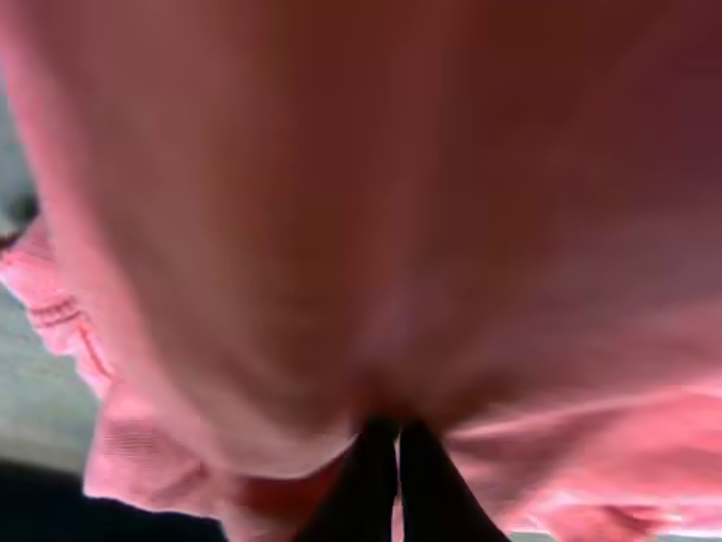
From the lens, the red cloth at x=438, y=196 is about three inches away.
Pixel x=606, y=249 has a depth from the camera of three inches.
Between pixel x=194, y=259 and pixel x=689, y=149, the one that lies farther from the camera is pixel x=194, y=259.
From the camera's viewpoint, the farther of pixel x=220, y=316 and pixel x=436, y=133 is pixel x=220, y=316.
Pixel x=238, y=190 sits three inches from the camera.
